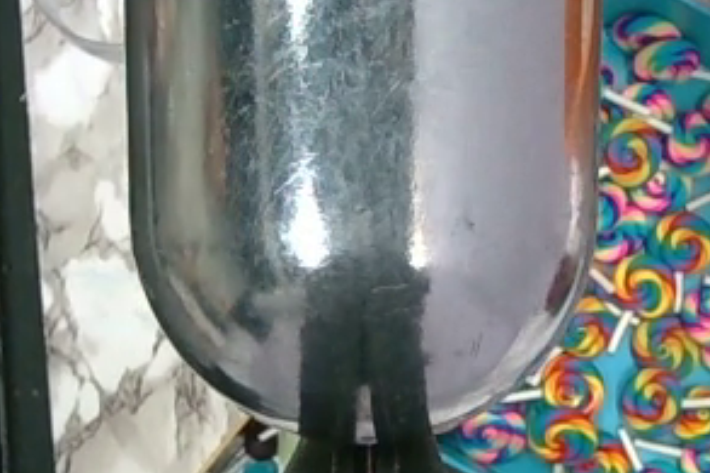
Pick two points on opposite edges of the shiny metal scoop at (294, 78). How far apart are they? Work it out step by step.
Physical size ≈ 5.2 cm
Edge pixels: (129, 78), (594, 78)
Size in the image = 594 - 129 = 465 px
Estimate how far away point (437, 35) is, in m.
0.09
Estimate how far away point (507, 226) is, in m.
0.10
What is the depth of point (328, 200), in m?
0.10
